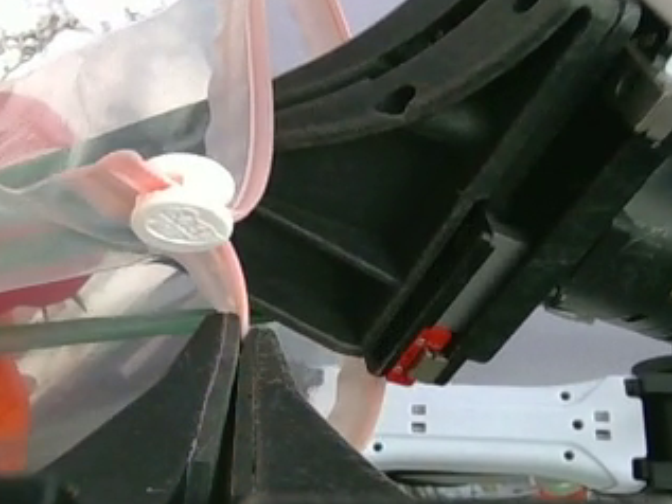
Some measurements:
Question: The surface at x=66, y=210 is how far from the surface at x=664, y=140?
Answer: The distance from the surface at x=664, y=140 to the surface at x=66, y=210 is 0.119 metres.

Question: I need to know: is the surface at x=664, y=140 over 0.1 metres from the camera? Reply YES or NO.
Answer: YES.

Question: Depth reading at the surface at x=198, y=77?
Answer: The estimated depth of the surface at x=198, y=77 from the camera is 0.192 metres.

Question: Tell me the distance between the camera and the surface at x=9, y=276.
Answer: From the lens, the surface at x=9, y=276 is about 0.179 metres away.

